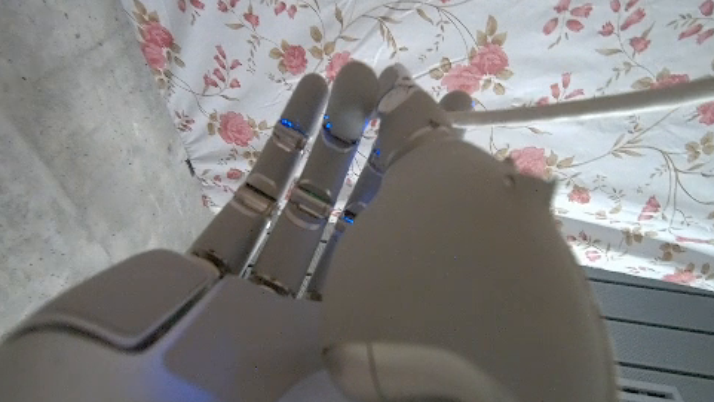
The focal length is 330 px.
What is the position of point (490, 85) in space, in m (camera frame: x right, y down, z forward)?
(0.223, -0.178, 0.587)

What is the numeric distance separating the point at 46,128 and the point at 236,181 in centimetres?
36.7

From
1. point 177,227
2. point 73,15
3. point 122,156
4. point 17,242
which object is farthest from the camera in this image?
point 177,227

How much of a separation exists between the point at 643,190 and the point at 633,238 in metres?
0.152

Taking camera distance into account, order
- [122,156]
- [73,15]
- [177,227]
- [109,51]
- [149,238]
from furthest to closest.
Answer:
[177,227] → [149,238] → [122,156] → [109,51] → [73,15]

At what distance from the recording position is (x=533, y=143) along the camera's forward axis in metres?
0.637

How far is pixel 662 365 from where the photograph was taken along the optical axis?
144.3 cm

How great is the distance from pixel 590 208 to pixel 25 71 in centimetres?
104.3

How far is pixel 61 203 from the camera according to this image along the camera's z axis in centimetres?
59.8

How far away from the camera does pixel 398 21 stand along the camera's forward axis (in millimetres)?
547

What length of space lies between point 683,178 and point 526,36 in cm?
39.6

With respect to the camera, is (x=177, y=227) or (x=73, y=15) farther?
(x=177, y=227)

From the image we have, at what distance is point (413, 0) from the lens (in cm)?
52.8

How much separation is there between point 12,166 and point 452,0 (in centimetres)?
73.3

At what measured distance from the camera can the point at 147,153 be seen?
0.851 metres

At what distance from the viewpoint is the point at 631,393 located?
1349mm

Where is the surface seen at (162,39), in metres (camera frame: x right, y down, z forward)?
(-0.366, -0.279, 0.616)

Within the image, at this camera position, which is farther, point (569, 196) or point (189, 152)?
point (189, 152)

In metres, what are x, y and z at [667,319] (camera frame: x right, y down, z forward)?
(1.429, 0.514, 1.594)

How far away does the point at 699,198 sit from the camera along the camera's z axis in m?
0.655

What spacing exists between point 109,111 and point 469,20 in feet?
2.425

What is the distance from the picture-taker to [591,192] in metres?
0.673

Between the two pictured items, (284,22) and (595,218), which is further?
(595,218)
